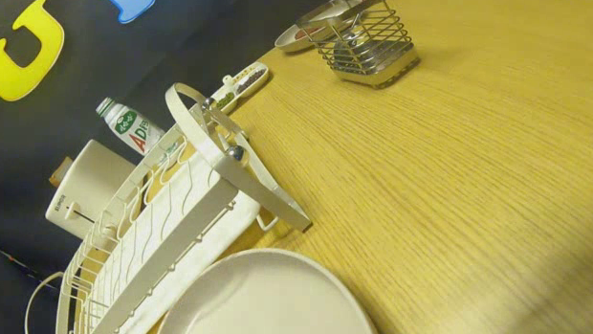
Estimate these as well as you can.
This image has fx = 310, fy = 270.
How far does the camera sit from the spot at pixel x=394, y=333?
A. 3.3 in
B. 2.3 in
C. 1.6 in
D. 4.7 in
D
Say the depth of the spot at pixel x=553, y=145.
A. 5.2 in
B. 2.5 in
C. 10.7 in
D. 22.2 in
A
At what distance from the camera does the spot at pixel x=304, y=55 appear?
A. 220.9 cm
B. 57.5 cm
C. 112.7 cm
B
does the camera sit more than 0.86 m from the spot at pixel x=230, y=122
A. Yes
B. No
B
